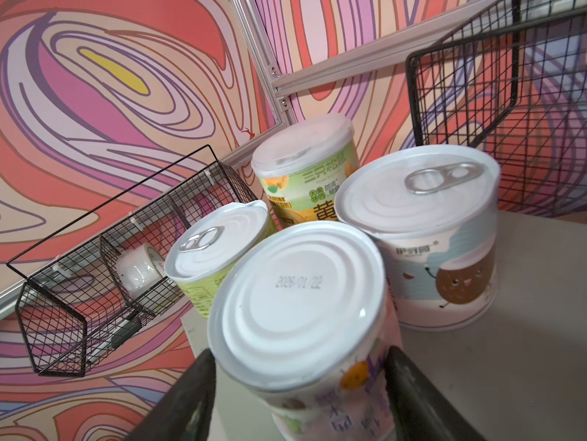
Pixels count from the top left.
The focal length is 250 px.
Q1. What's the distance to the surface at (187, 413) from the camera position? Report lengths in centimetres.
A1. 7.0 centimetres, roughly.

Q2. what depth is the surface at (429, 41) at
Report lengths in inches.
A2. Roughly 10.7 inches from the viewpoint.

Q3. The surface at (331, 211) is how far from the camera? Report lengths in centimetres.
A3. It's about 16.5 centimetres away.

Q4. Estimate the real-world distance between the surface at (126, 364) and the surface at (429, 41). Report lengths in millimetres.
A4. Just about 754 millimetres.

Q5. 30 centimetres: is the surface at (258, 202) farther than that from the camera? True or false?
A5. False

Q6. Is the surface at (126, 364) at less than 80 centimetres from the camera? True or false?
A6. True

